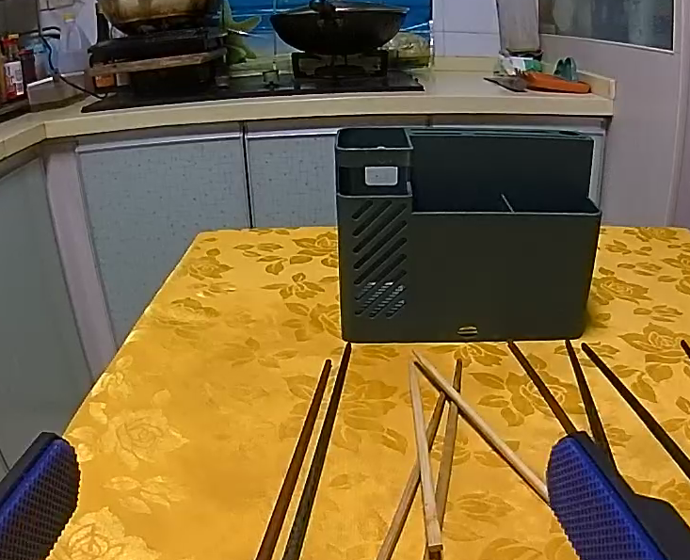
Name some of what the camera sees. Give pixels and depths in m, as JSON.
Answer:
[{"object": "dark green utensil holder", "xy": [466, 258], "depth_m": 0.440}, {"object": "pale bamboo chopsticks", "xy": [428, 487], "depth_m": 0.309}]

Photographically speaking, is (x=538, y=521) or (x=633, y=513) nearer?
(x=633, y=513)

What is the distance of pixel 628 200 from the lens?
1052 mm

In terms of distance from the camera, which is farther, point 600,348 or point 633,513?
point 600,348

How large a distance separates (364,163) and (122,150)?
2.806 feet

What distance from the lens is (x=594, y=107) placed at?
1.074 meters

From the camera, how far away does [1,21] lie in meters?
1.301

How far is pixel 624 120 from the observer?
1.027m

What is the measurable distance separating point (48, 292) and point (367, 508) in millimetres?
1048

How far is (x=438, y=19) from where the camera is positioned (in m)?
1.520

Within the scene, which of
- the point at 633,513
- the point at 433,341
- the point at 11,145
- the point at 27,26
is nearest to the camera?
the point at 633,513

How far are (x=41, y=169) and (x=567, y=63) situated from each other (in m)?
1.168

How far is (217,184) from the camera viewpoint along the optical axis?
1.141 meters

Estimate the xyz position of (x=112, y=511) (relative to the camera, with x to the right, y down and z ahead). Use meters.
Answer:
(-0.136, 0.138, 0.305)

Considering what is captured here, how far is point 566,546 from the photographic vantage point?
0.906 ft

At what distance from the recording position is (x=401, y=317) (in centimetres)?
46.7

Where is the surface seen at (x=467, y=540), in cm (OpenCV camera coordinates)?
(6.8, 14.1, 28.8)

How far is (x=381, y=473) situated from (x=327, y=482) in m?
0.034
